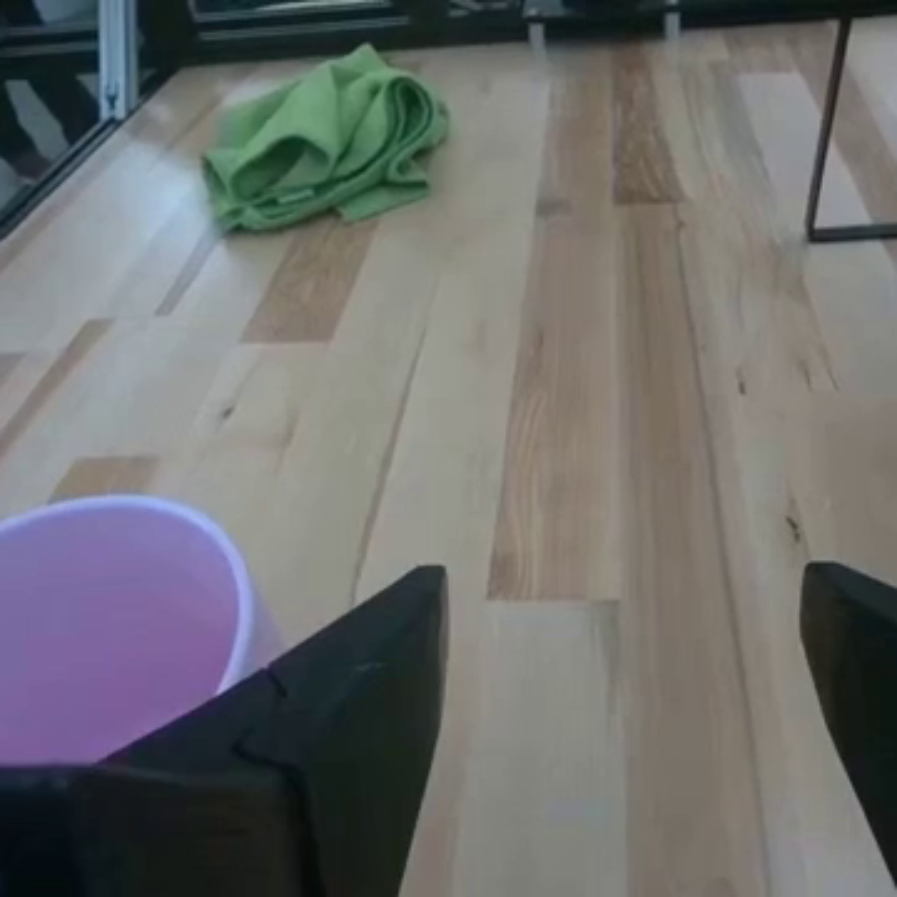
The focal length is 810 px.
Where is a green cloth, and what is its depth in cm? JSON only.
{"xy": [322, 140], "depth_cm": 44.4}
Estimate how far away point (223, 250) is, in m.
0.448
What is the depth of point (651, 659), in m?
0.247
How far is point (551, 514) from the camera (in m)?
0.291
